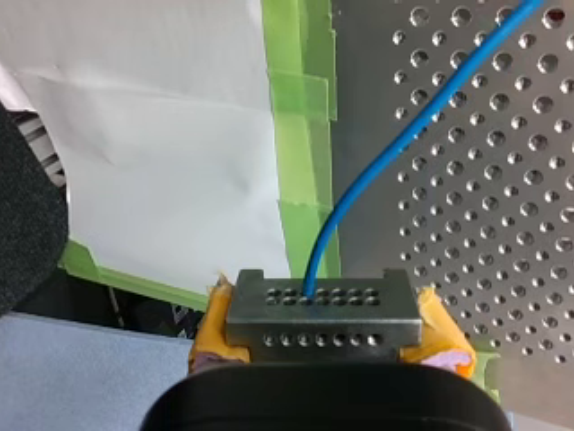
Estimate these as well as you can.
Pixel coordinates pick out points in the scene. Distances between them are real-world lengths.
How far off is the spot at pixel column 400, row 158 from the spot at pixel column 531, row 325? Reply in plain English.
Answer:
Approximately 13.7 cm.
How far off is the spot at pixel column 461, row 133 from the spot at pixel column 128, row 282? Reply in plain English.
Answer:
~38.8 cm
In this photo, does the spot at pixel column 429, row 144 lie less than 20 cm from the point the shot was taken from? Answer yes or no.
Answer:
No
